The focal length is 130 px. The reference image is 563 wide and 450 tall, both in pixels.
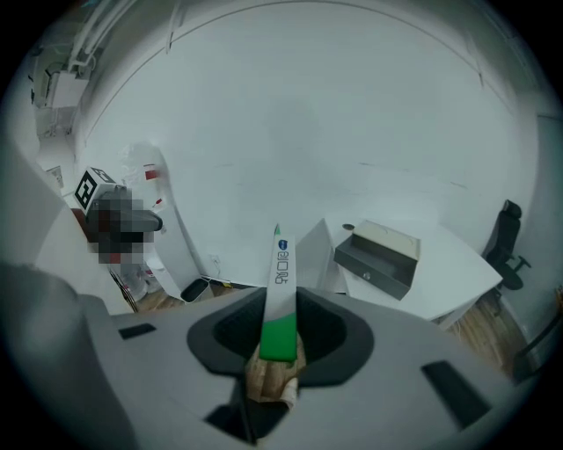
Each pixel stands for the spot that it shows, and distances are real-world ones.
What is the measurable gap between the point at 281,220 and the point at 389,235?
51.4cm

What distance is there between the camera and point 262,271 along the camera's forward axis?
944 millimetres

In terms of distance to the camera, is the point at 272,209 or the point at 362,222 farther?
the point at 272,209

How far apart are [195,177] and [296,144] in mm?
611

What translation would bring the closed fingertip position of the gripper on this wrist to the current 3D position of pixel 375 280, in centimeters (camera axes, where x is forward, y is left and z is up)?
(16.6, -23.8, -8.5)

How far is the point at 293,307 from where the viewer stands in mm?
84

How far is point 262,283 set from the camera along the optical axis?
1.010m

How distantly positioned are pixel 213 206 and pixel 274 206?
388mm

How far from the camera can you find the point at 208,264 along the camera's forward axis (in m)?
1.025

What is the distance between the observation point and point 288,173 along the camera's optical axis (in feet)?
2.044

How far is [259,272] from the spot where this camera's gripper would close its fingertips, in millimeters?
917

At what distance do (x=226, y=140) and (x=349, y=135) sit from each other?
0.596m

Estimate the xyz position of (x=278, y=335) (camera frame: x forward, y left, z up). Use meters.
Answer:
(0.070, 0.002, -0.070)

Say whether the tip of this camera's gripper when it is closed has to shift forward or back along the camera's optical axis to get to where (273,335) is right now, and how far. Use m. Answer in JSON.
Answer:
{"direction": "back", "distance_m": 0.037}

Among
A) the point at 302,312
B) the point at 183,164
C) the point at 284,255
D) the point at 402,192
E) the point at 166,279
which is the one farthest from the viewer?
the point at 166,279

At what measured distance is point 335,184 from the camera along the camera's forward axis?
0.605 metres

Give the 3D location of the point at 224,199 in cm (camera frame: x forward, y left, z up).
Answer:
(73.7, 32.9, 14.5)

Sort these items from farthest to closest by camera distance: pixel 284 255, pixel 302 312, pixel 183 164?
pixel 183 164
pixel 284 255
pixel 302 312

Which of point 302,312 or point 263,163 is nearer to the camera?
point 302,312

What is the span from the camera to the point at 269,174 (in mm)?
638

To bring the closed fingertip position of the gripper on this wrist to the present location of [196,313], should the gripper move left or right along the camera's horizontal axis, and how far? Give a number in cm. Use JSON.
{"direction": "left", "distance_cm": 3.7}

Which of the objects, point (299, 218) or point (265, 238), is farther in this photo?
point (265, 238)

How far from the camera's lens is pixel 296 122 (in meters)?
0.512

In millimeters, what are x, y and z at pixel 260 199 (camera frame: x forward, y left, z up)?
(705, 109, 133)

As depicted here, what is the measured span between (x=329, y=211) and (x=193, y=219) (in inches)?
34.75

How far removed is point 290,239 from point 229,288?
120.8cm

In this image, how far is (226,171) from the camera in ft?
2.174
